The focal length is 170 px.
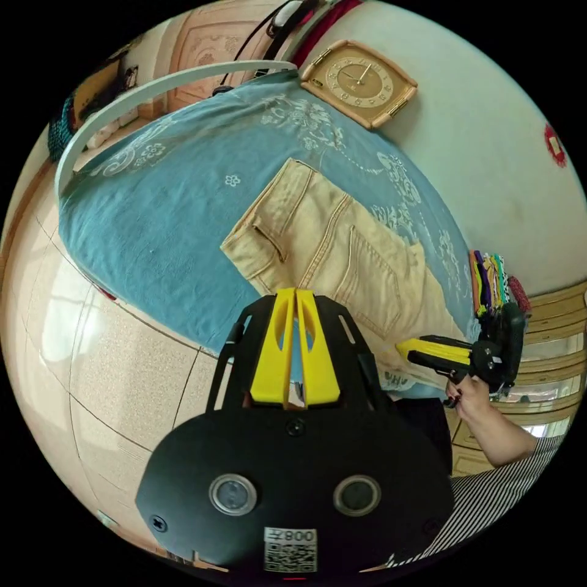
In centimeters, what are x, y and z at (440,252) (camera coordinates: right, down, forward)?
(61.7, -19.8, 56.6)

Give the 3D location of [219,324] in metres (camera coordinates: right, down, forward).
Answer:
(-0.103, 0.034, 0.215)

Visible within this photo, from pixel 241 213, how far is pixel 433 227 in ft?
2.57

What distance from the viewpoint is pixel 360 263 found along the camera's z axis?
0.975 ft

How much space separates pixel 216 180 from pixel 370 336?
0.38m

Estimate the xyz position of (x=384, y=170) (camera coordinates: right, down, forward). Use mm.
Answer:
(320, -468, 475)

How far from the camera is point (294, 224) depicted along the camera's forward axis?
247 millimetres

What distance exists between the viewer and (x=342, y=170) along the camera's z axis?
0.36 m

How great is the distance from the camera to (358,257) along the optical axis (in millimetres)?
297

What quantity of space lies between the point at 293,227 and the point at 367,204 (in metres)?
0.27

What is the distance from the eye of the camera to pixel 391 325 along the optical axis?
320 millimetres

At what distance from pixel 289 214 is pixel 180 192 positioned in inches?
7.11

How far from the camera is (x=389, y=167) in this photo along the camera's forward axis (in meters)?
0.50

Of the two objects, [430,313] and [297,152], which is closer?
[297,152]

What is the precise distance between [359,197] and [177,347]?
0.98m

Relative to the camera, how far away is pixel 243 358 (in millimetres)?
75

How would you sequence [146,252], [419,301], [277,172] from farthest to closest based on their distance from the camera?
[419,301]
[277,172]
[146,252]

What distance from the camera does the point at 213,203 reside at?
221 millimetres

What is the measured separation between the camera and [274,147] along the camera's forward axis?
0.948 feet

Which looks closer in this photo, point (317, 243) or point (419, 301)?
point (317, 243)

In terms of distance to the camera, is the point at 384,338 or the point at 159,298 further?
the point at 384,338

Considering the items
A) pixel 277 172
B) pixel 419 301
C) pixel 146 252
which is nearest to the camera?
pixel 146 252

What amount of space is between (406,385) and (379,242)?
13.83 inches
